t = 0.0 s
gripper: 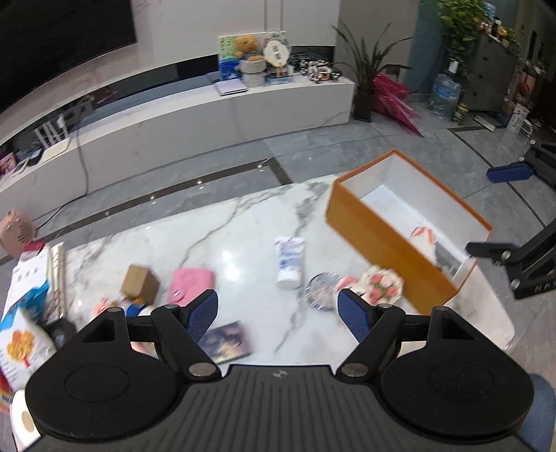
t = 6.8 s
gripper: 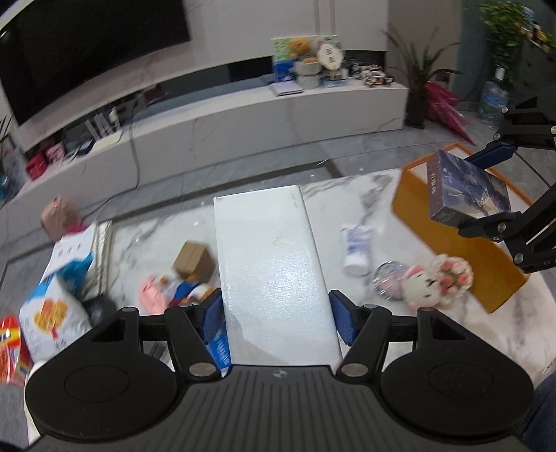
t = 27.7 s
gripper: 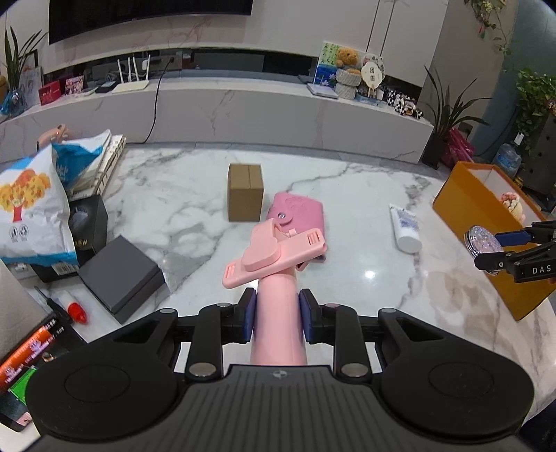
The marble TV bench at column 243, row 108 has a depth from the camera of 45.0 in.
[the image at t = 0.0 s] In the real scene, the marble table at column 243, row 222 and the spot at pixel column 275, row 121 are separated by 40.3 in, point to point.
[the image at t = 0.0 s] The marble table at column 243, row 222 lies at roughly 20.8 in from the camera.
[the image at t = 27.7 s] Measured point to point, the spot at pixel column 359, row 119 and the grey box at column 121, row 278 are 53.5 in apart.
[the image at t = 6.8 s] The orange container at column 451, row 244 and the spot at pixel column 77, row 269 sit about 25.6 in from each other.
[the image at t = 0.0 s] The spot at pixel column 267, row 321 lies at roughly 15.8 in from the camera.
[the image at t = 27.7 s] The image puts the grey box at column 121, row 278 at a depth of 8.5 in.
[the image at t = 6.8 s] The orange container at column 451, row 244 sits 14.8 in from the camera.
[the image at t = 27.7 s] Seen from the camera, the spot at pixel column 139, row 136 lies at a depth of 44.6 in.
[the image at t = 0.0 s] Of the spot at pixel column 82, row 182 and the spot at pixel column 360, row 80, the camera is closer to the spot at pixel column 82, row 182.
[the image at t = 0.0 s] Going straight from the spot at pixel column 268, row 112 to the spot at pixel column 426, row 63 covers 60.5 in.
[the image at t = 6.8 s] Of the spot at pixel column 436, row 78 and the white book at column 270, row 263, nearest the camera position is the white book at column 270, row 263.
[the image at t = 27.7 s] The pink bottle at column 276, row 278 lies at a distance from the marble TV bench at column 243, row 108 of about 47.1 in.
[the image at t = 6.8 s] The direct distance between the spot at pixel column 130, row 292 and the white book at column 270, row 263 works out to 16.1 in.
